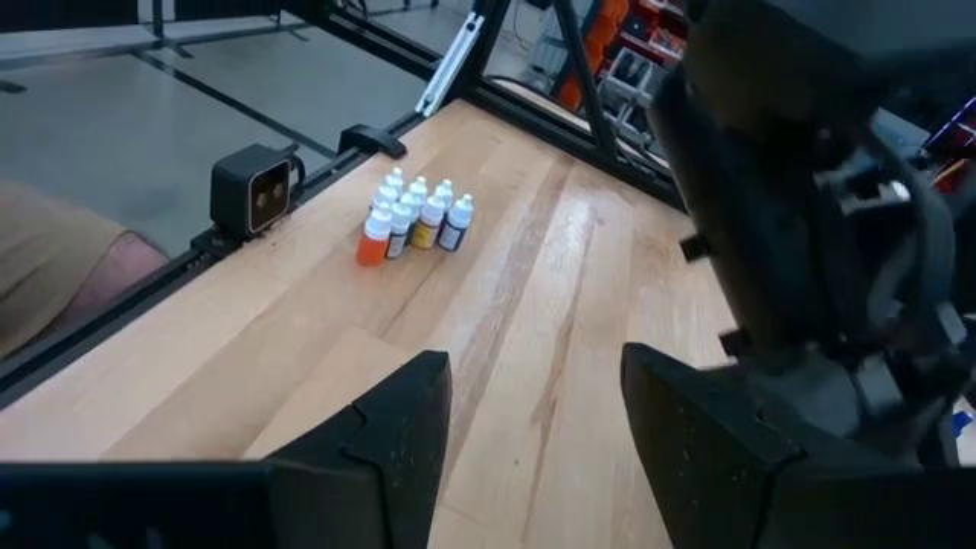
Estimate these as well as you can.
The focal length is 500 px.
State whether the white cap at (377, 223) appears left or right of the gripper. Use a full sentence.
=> Relative to my fingers, the white cap at (377, 223) is on my left.
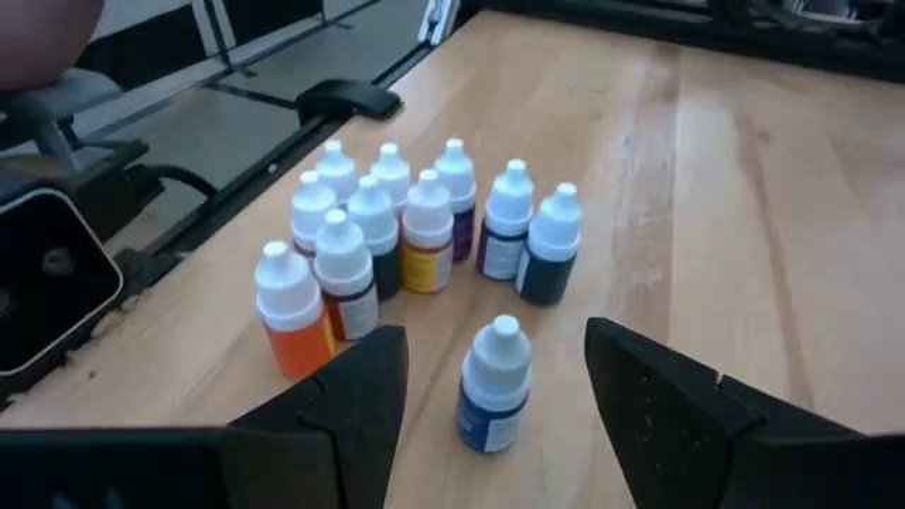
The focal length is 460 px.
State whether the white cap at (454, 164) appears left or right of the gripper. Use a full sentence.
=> Relative to my fingers, the white cap at (454, 164) is on my left.
